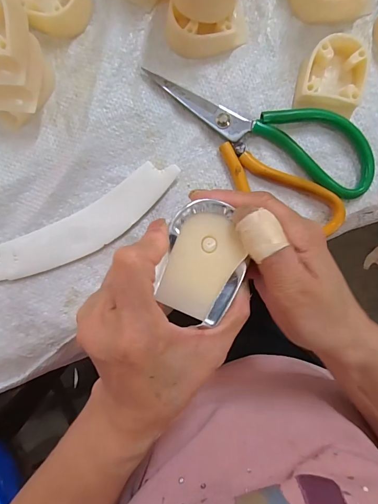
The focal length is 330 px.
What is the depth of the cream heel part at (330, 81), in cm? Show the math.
Opposite edges: (341, 33), (323, 109)
Actual size: about 6.1 cm
Size in pixels = sqrt((341 - 323)^2 + (109 - 33)^2) = 78 px
Distance = focal length * actual size / size in pixels = 330 * 6.1 / 78 = 25.8 cm
